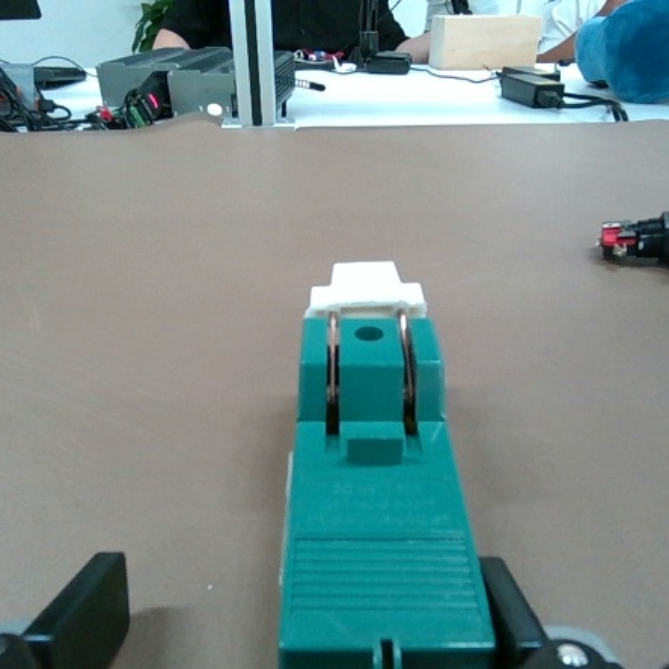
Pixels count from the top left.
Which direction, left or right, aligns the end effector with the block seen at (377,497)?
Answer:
right
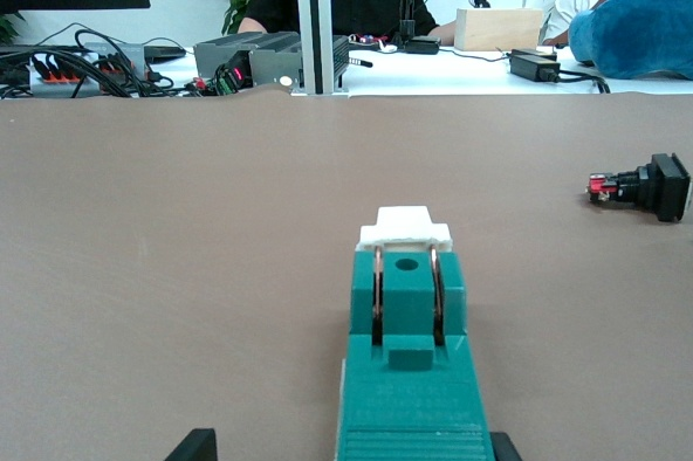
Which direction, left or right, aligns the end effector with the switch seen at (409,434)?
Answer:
right
